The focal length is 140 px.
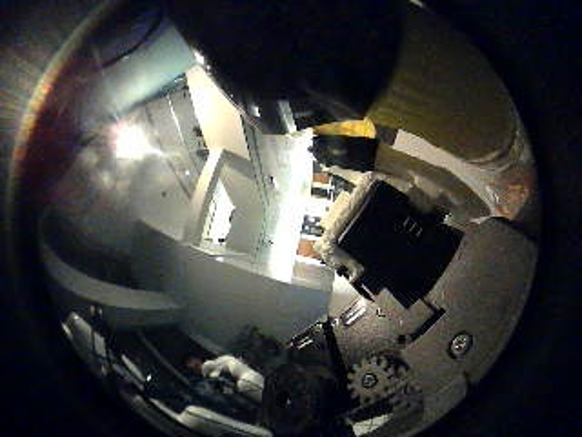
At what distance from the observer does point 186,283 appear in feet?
7.753

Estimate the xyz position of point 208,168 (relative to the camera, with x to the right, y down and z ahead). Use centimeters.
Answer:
(-224.4, -128.4, 335.4)

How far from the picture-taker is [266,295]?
2082mm

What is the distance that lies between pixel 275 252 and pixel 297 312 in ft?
10.750

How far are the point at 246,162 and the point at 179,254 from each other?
112.89 inches

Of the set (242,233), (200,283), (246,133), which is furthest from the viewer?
(242,233)

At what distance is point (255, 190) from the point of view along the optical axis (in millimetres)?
4025

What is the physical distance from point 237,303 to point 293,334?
3.590ft

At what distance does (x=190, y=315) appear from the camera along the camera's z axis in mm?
2104

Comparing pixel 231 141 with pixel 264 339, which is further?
pixel 231 141

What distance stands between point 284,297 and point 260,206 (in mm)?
2916

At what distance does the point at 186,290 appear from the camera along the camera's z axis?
230.6 cm

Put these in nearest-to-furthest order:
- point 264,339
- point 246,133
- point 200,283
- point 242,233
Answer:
point 264,339, point 200,283, point 246,133, point 242,233

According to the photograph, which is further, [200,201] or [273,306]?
[200,201]

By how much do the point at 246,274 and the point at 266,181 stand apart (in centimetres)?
285.4

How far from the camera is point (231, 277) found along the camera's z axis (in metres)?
2.273

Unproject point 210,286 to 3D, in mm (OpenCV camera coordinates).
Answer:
(-1551, 1382, 2269)

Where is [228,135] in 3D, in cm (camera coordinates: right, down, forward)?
(-155.4, -199.7, 300.7)

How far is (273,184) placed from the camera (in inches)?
181.96

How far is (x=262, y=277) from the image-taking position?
86.32 inches

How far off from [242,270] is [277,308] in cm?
88.2

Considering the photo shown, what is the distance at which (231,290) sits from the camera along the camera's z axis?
2192mm
